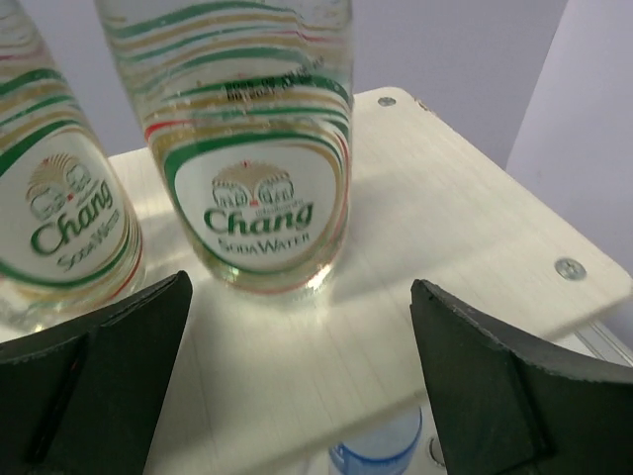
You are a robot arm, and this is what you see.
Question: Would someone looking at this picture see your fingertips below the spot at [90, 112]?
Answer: yes

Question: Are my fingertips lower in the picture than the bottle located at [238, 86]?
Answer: yes

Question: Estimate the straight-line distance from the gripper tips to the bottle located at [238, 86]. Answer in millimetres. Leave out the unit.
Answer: 81

